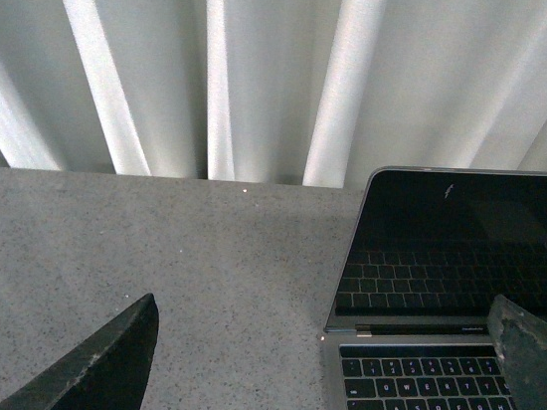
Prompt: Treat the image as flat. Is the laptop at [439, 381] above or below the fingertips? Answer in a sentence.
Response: In the image, the laptop at [439, 381] is below the fingertips.

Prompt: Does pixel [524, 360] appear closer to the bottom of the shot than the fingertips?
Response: Yes.

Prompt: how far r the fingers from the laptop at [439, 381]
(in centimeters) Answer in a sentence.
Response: The gap between the jaw tips and the laptop at [439, 381] is about 30.7cm.

